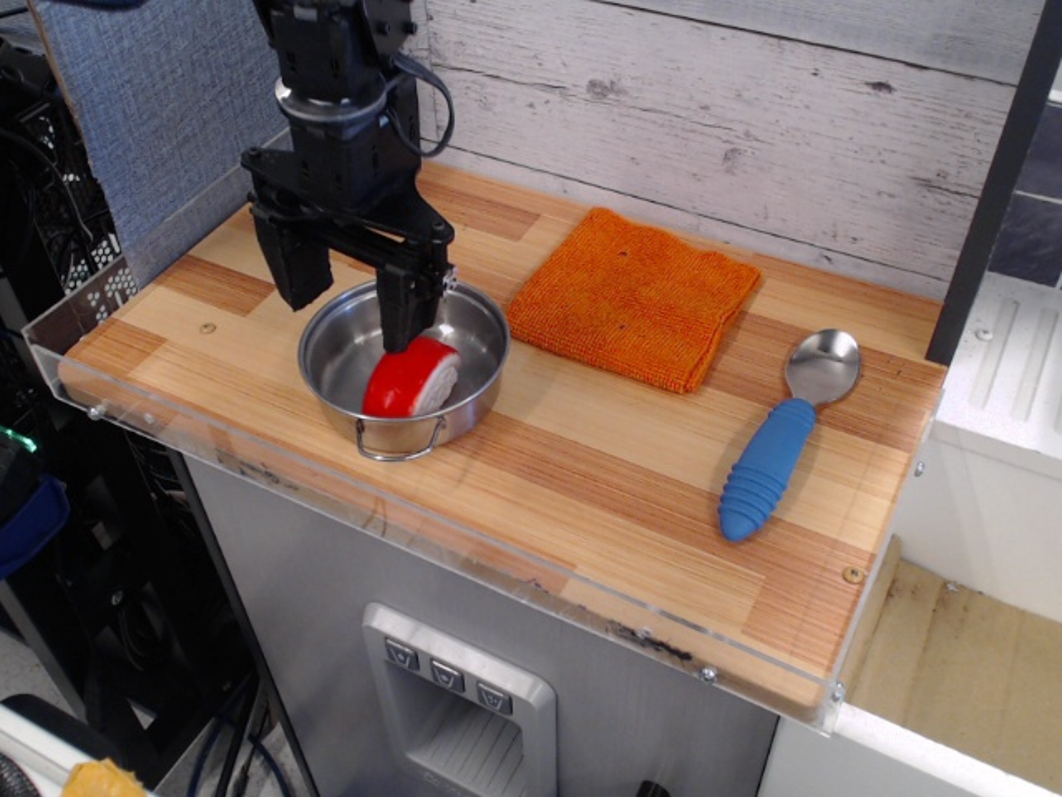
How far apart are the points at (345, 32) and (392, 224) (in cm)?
7.4
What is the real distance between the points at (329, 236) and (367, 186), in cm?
3.6
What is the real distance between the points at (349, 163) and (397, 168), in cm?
3.2
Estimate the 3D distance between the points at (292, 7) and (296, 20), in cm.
0.5
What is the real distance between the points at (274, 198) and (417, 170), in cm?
6.1
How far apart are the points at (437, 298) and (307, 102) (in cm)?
10.0
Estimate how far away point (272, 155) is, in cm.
41.5
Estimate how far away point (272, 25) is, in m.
0.355
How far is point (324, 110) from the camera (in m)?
0.355
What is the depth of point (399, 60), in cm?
38.5
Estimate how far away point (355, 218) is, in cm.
38.8
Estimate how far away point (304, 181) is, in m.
0.391
